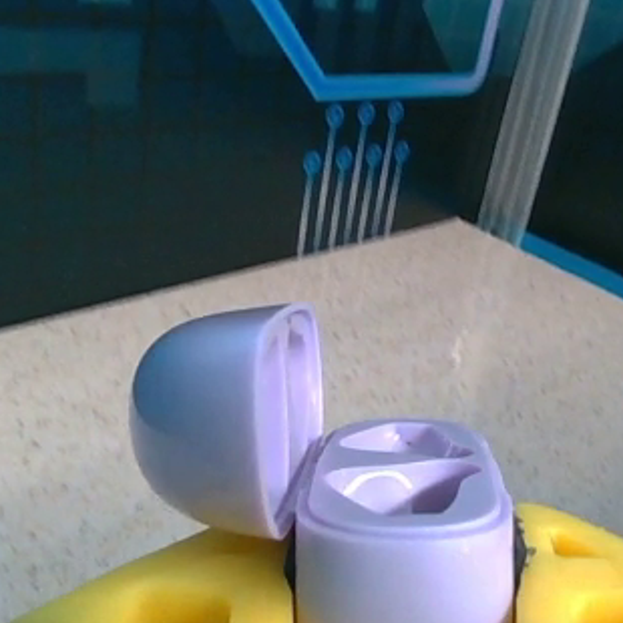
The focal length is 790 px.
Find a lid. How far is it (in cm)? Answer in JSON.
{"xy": [228, 408], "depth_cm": 7.4}
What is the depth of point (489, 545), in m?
0.069
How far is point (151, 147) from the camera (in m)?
0.529
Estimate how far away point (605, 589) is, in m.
0.073
